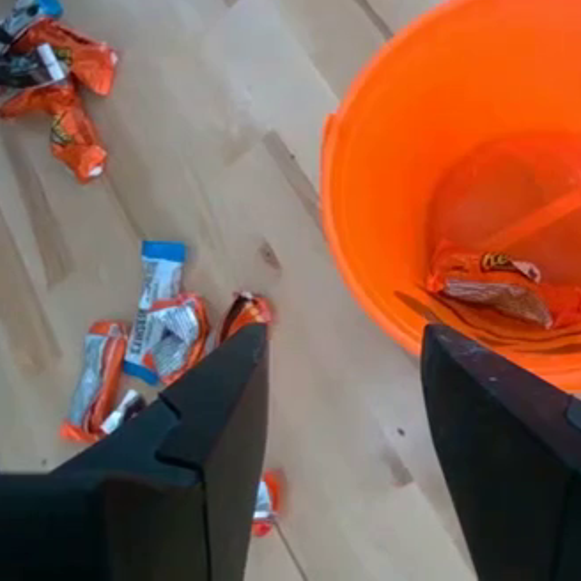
### From the camera's view, which way, left or right, would the gripper need to slide to meet the orange-wrapped candy @ (479, 278)? Format: JSON
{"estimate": "right"}

### Which appears later when sweeping across the photo from left to right, the orange-wrapped candy @ (479, 278) or the orange wrapper @ (54, 100)? Format: JSON
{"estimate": "the orange-wrapped candy"}

### Suppose you stand behind the camera facing the same way. Which shoulder, right or left, is the orange bucket @ (550, 131) closer to? Format: JSON
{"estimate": "right"}

### If this photo were printed across a two-page spread, which page would the orange wrapper @ (54, 100) be on, right or left? Format: JSON
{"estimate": "left"}

### Reading the photo row by row from the bottom, which of the orange-wrapped candy @ (479, 278) or the orange wrapper @ (54, 100) would you reach first? Format: JSON
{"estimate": "the orange-wrapped candy"}

